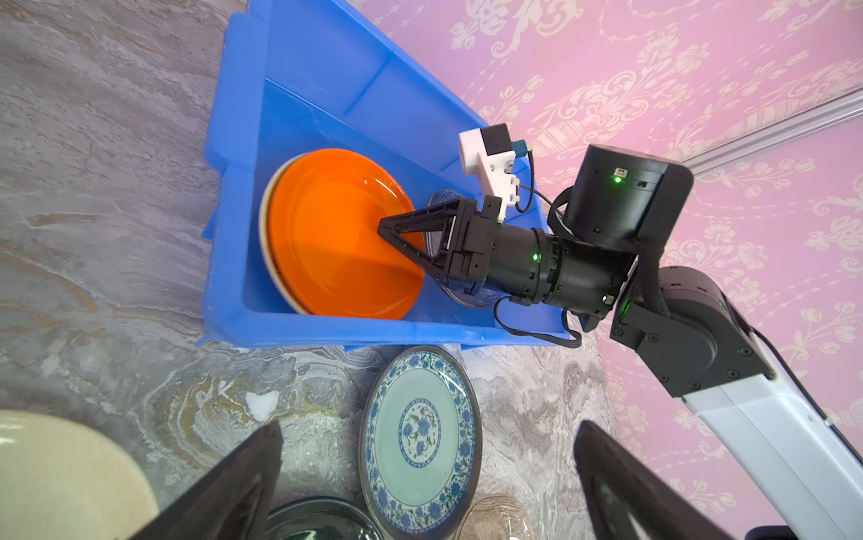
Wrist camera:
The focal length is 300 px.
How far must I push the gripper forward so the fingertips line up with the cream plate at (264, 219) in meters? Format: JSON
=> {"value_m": 0.142}
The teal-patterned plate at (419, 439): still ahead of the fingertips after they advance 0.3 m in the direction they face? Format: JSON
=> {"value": false}
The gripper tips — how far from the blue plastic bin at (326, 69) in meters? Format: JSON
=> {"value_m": 0.290}
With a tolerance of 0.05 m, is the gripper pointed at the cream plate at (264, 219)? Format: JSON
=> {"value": false}
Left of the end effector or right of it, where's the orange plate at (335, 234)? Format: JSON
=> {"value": "left"}
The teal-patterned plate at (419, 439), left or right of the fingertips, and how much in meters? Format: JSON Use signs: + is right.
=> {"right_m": -0.008}
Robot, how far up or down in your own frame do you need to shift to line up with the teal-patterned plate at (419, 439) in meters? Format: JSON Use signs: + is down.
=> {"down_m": 0.176}
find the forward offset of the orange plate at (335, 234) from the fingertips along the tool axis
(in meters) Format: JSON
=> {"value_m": 0.183}
